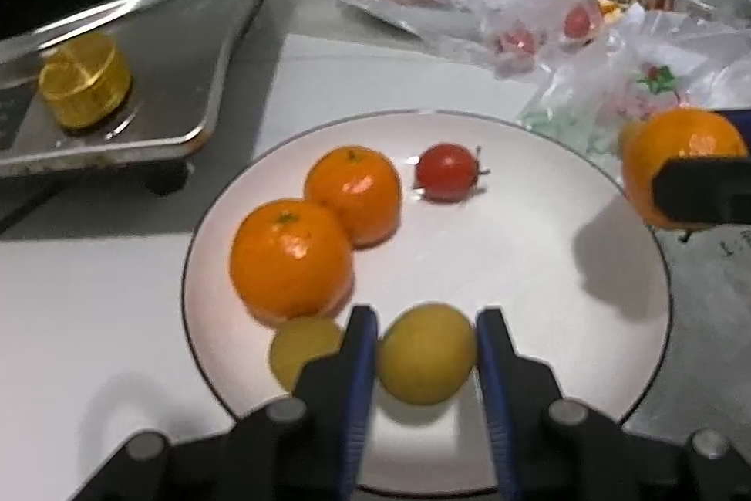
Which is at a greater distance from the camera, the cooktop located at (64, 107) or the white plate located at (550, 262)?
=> white plate
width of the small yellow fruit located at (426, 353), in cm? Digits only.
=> 2.3
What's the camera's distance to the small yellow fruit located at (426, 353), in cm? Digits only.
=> 10.7
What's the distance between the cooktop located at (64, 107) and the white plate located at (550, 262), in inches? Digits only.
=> 8.2
